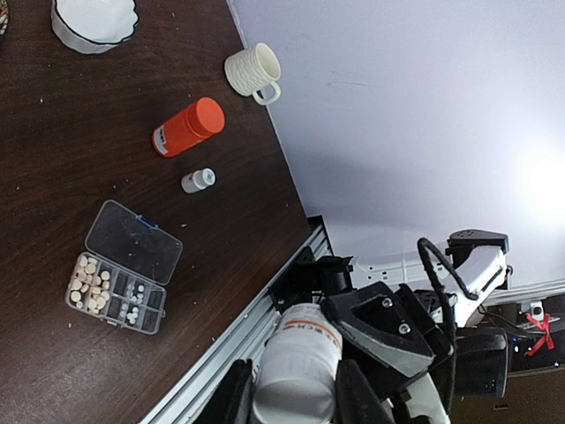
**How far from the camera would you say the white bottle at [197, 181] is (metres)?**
~0.422 m

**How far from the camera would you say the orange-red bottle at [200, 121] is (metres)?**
~0.348 m

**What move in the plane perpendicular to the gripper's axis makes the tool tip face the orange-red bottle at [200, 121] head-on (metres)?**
Left 0.117 m, then up 0.057 m

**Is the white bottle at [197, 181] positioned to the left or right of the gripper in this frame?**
Left

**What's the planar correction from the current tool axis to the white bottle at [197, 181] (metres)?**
Left 0.143 m, then down 0.034 m

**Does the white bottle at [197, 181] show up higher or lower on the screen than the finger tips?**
Higher

